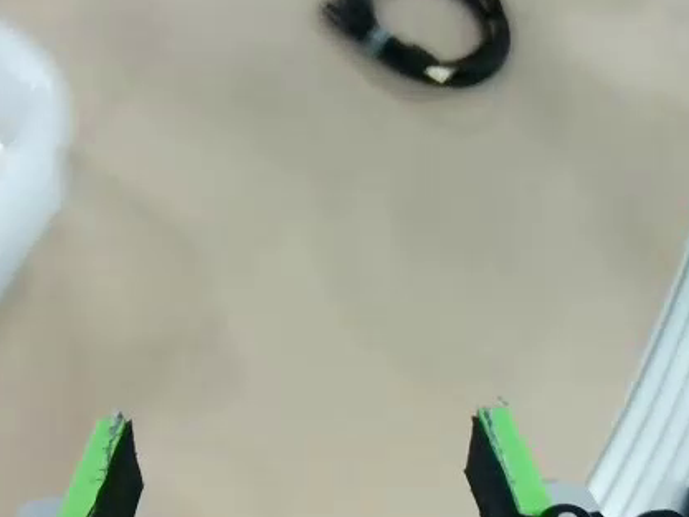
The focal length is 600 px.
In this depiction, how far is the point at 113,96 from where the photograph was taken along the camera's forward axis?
375 mm

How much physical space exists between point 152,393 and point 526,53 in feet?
1.253

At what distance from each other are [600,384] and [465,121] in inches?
8.33

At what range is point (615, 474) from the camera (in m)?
0.528

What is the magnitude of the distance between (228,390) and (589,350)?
0.806 ft

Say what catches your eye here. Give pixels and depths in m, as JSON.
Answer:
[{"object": "small coil", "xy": [420, 17], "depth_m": 0.446}]

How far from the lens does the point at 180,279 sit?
351mm

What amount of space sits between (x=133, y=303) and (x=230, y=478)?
11.8 cm

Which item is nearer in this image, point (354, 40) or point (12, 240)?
point (12, 240)

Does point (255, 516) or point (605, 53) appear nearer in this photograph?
point (255, 516)

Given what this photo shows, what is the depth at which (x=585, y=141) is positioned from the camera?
445 millimetres

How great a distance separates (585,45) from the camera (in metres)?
0.478

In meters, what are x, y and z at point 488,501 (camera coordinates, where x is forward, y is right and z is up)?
(0.121, 0.032, -0.053)

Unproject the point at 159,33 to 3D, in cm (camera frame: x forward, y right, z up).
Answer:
(39.6, -13.1, 16.2)

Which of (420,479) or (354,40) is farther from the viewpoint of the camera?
(354,40)

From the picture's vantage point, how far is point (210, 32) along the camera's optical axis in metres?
0.405

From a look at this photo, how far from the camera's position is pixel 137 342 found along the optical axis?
1.099 ft

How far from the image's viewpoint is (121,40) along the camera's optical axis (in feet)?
1.277
